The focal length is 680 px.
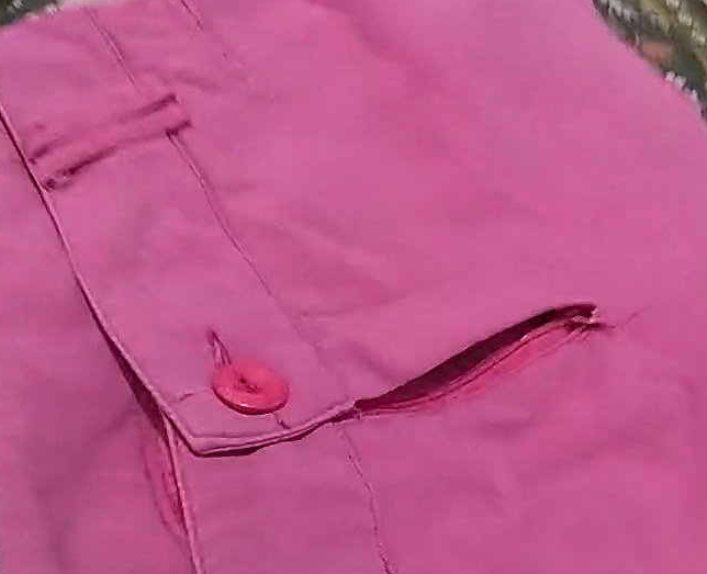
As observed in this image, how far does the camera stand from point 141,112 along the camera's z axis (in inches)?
7.52

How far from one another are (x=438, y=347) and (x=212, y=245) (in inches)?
2.50

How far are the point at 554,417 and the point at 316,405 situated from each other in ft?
0.222

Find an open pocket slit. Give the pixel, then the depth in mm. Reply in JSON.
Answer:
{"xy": [482, 364], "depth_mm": 178}

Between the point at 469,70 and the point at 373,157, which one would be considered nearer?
the point at 373,157

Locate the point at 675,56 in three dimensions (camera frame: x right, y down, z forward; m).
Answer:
(0.191, -0.148, 0.359)

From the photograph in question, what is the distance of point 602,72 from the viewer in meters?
0.297

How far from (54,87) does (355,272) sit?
109 mm

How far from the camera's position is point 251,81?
0.708 feet

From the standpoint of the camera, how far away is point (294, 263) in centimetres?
17.7

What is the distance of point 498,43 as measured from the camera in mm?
271

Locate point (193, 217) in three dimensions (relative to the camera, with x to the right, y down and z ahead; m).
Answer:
(-0.042, -0.019, 0.175)

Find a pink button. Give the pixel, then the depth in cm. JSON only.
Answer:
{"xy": [248, 389], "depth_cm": 14.5}

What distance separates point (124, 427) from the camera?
138mm

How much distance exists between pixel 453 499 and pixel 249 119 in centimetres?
12.9

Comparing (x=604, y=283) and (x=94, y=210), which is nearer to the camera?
(x=94, y=210)

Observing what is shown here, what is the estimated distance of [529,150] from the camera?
0.244 m

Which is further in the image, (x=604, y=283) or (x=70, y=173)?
(x=604, y=283)

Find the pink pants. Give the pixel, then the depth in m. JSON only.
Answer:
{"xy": [438, 255], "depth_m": 0.196}

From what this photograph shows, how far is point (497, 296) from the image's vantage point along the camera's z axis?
188 millimetres
